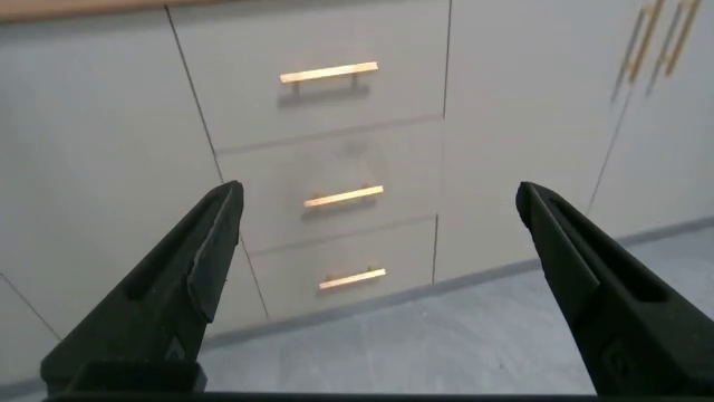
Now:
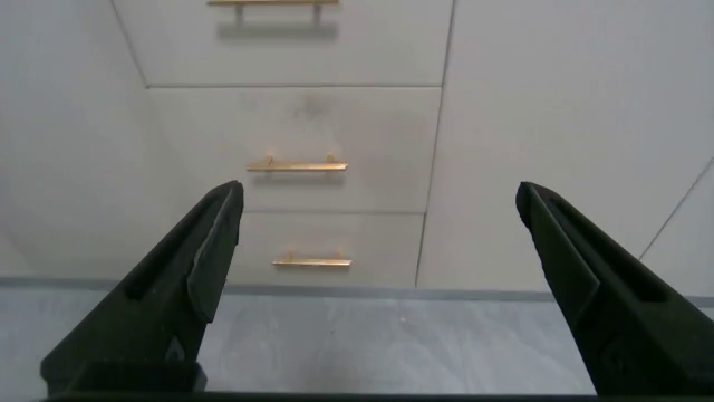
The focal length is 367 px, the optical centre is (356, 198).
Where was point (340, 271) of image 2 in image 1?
[372, 282]
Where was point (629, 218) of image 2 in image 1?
[572, 185]
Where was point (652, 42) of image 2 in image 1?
[563, 66]
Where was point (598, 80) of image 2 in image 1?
[538, 94]
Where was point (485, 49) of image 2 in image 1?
[467, 86]
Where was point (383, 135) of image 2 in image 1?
[403, 159]
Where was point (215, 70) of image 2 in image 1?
[278, 133]
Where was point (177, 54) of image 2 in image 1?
[249, 125]
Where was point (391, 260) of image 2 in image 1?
[411, 262]
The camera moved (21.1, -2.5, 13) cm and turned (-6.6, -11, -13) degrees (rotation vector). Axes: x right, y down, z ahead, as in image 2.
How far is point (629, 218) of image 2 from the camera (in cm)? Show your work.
Match in image 1: (572, 185)
Lens distortion: small
With the camera's turn undone = (572, 185) rotated by (6.6, 11, 13) degrees = (683, 203)
Shift in x = 683 - 629 = 54 px
Pixels from centre = 683 - 356 = 327 px
Depth = (focal length * move right - pixels from centre * move ahead) / shift = (367 * 21.1 - 327 * 13) / 54 = (7743.7 - 4251) / 54 = 3492.7 / 54 = 64.7 cm
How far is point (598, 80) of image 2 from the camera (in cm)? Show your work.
Match in image 1: (538, 94)
Lens distortion: small
With the camera's turn undone = (538, 94) rotated by (6.6, 11, 13) degrees = (674, 90)
Shift in x = 674 - 598 = 76 px
Pixels from centre = 674 - 356 = 318 px
Depth = (focal length * move right - pixels from centre * move ahead) / shift = (367 * 21.1 - 318 * 13) / 76 = (7743.7 - 4134) / 76 = 3609.7 / 76 = 47.5 cm
